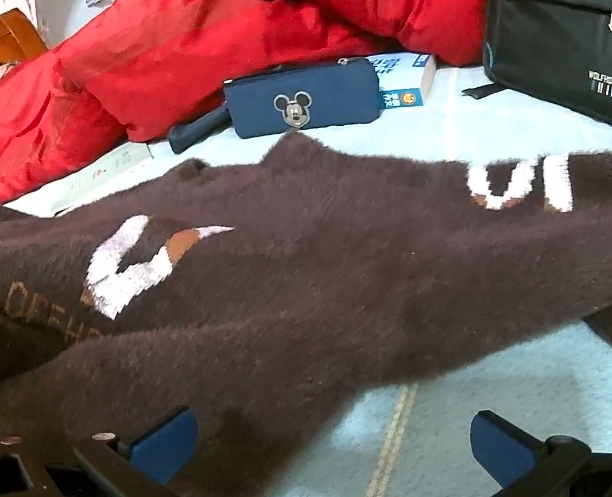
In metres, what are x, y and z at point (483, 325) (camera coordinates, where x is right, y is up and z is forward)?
(0.084, -0.035, 0.188)

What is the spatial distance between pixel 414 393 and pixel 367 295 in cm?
5.6

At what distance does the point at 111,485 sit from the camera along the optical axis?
0.204 feet

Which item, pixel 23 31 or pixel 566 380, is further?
pixel 23 31

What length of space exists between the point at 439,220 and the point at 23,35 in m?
1.835

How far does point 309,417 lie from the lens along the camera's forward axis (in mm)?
182

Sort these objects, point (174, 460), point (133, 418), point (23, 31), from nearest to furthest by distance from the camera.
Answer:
point (174, 460)
point (133, 418)
point (23, 31)

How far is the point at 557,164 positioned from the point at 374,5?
40.5 centimetres

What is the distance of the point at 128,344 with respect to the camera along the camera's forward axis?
0.210 metres

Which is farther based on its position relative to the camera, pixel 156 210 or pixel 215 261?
pixel 156 210

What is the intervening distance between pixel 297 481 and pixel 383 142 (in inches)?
13.16

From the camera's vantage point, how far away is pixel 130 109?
0.595 metres

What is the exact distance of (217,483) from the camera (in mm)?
167

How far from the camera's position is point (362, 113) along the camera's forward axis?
0.469m

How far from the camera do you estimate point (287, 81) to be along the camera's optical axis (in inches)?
18.78

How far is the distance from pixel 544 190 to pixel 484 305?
0.097 meters

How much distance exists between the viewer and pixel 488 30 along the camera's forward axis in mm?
468

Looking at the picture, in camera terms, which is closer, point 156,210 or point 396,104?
point 156,210

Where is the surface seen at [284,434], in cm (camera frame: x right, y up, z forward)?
(-1.1, -8.2, 17.9)

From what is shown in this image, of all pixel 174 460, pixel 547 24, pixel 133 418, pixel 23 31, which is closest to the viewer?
pixel 174 460

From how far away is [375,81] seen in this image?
44.9cm

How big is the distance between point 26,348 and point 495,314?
0.960ft

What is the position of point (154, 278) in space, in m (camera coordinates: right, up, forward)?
(-0.104, -0.018, 0.282)
